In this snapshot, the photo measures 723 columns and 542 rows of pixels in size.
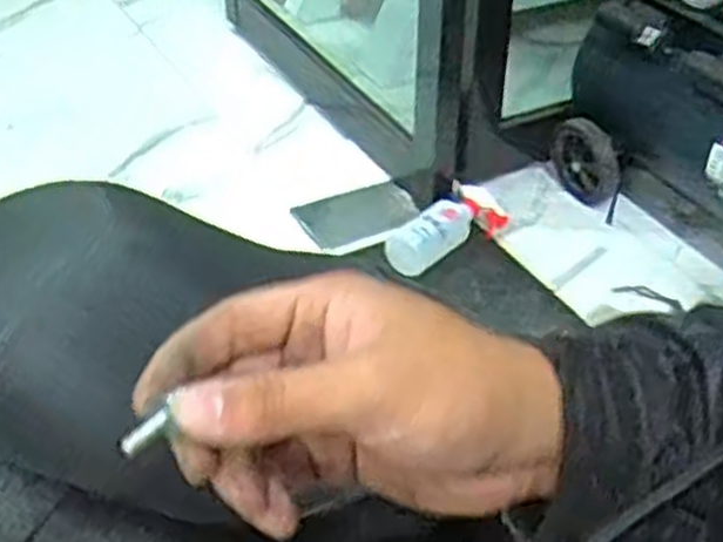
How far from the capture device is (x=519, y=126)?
4.901ft

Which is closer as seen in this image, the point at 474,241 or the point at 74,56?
the point at 474,241

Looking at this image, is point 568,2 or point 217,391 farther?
point 568,2

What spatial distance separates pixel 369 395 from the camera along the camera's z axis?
0.30 metres

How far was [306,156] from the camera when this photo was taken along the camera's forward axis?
1640 mm

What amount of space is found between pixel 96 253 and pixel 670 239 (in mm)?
975

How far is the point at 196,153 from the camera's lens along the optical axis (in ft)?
5.37

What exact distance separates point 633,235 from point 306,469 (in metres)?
1.13

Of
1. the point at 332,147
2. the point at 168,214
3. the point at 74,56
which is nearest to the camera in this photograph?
the point at 168,214

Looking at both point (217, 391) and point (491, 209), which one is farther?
point (491, 209)

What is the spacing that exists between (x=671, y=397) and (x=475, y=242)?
1.03 metres

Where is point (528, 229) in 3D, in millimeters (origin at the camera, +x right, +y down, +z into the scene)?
(255, -64, 1399)

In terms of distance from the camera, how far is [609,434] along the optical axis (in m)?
0.33

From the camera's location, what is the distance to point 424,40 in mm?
1306

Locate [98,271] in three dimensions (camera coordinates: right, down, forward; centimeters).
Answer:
(-18.5, 0.0, 66.0)

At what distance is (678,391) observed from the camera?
332 mm

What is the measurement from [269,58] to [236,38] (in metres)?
0.11

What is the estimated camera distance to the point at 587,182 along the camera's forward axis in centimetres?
142.4

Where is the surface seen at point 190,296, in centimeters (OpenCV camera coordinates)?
(-12.8, 1.9, 70.0)

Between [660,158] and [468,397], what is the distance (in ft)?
3.63

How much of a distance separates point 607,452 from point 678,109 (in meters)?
1.00

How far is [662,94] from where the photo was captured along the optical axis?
124.4cm

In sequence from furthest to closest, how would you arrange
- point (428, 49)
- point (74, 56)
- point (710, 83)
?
point (74, 56) → point (428, 49) → point (710, 83)
